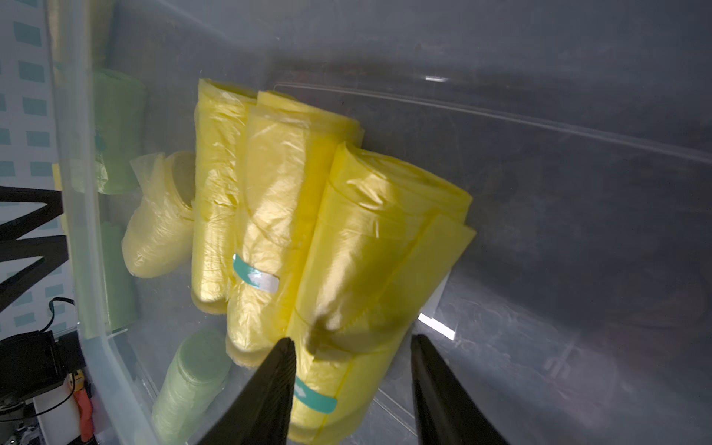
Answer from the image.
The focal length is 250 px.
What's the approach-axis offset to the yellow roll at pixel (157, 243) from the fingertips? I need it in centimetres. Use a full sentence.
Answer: Moving straight along its axis, the tool tip reaches the level of the yellow roll at pixel (157, 243) after 10.9 cm.
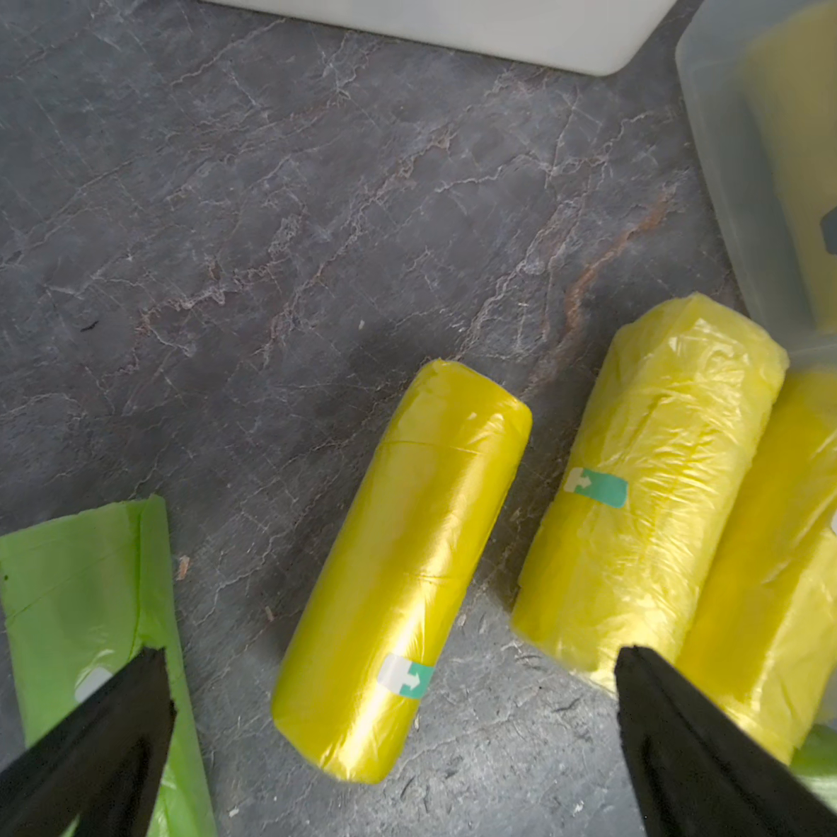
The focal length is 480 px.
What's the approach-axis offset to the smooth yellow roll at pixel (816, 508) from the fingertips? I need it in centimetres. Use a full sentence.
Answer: Moving straight along its axis, the tool tip reaches the level of the smooth yellow roll at pixel (816, 508) after 7.9 cm.
